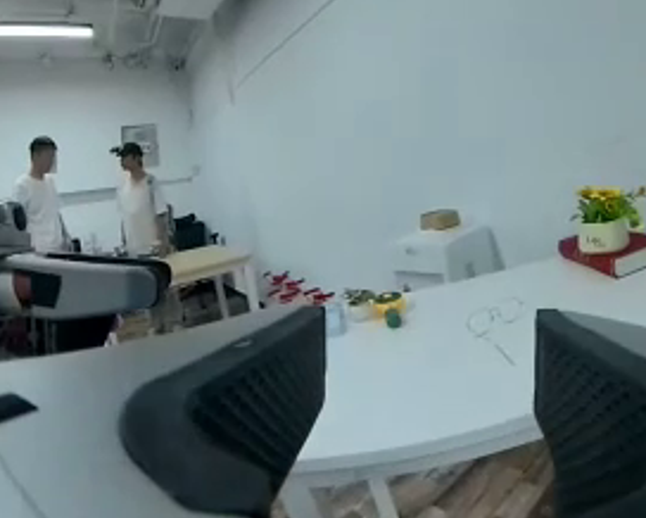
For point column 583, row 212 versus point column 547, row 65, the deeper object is point column 547, row 65.
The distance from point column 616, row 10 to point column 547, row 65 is 291 mm.
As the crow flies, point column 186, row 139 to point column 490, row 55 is 4614 mm.
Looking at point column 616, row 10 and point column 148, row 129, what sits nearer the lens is point column 616, row 10.
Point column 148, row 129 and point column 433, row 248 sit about 4593 mm from each other.
